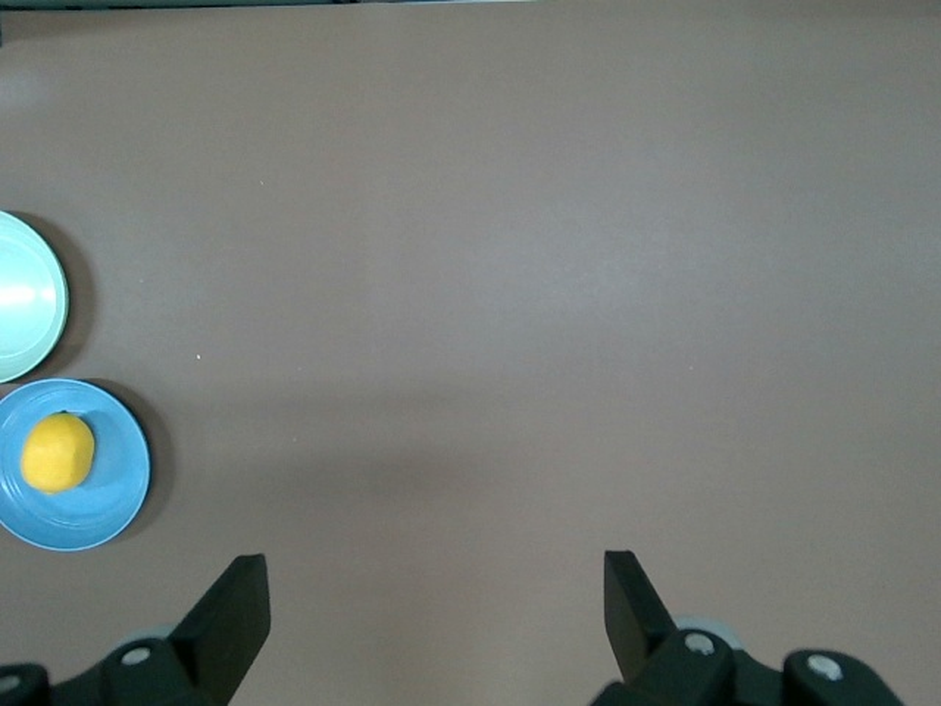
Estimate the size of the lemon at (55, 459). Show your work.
Actual size ≈ 8.3 cm
Opposite edges: (43, 490), (73, 415)
Size in pixels = √((73 − 43)² + (490 − 415)²) = 81 px
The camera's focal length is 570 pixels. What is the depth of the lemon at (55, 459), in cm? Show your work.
Depth = focal length × actual size / size in pixels = 570 × 8.3 / 81 = 58.4 cm
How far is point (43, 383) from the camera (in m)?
0.63
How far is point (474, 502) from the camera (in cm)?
65.8
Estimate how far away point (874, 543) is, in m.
0.65
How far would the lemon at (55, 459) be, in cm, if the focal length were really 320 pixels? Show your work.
Depth = focal length × actual size / size in pixels = 320 × 8.3 / 81 = 32.8 cm
